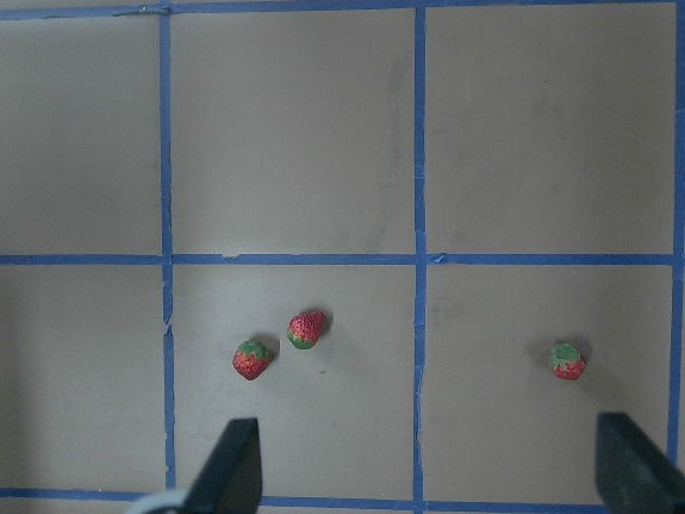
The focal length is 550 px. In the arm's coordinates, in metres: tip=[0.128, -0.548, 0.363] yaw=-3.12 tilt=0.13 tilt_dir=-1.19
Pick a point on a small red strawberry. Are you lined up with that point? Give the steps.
Small red strawberry: at (253, 358)
Where the gripper would land: (418, 297)
Offset right in the image ≈ -0.152 m
Offset up in the image ≈ -0.051 m
Image right, in the arm's axes = (cos(yaw), sin(yaw)) = (cos(-3.12), sin(-3.12)) = (-1.000, -0.022)
Image up, in the arm's axes = (-sin(yaw), cos(yaw)) = (0.022, -1.000)
Move = offset right · image right + offset up · image up = -0.152 · (-1.000, -0.022) + (-0.051) · (0.022, -1.000) = (0.151, 0.054) m
Goal = tip + move = (0.128, -0.548) + (0.151, 0.054) = (0.279, -0.494) m
Length of the move = √(0.151² + 0.054²) = 0.160 m
Lined up (within 0.02 m)? 0.160 ≥ 0.02, so no
